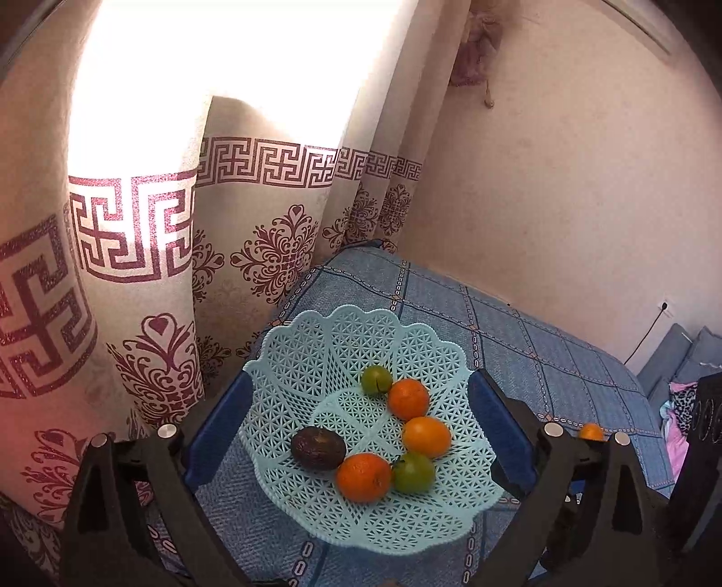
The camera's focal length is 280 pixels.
which is nearer, the surface at (139,219) or the surface at (255,498)
the surface at (139,219)
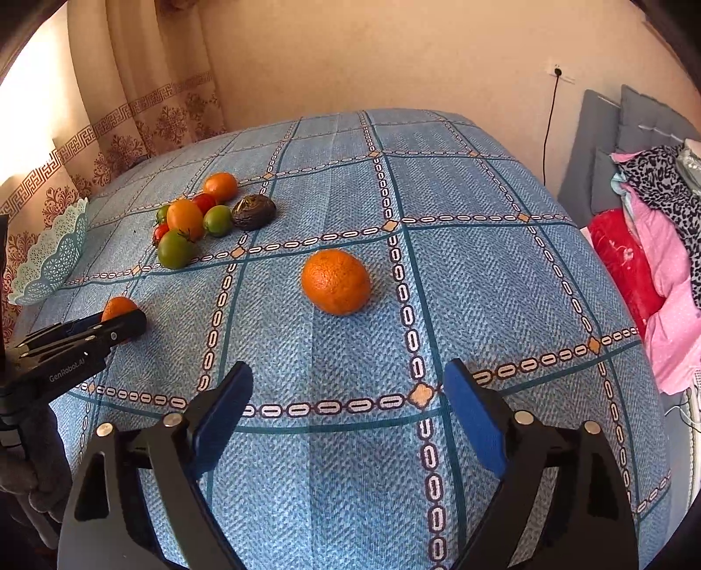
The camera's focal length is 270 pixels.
which is nearer, the surface at (431,407) or the surface at (174,377)
the surface at (431,407)
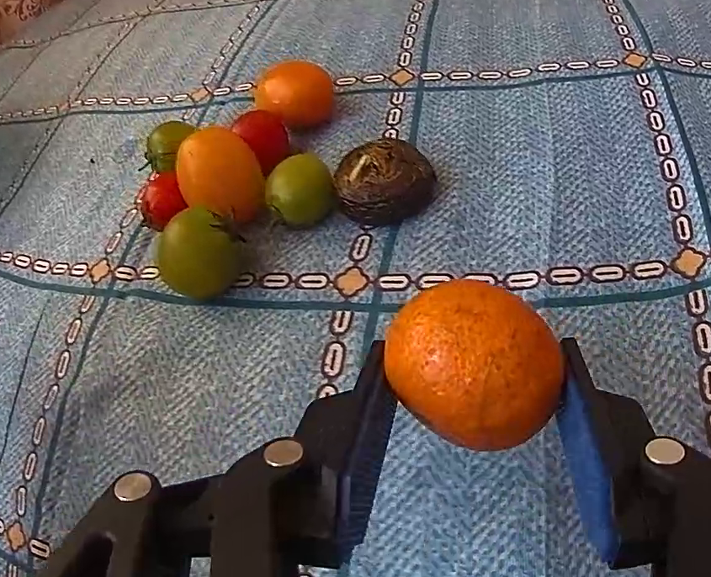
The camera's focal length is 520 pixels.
which is nearer, the surface at (429,443) or the surface at (638,464)
the surface at (638,464)
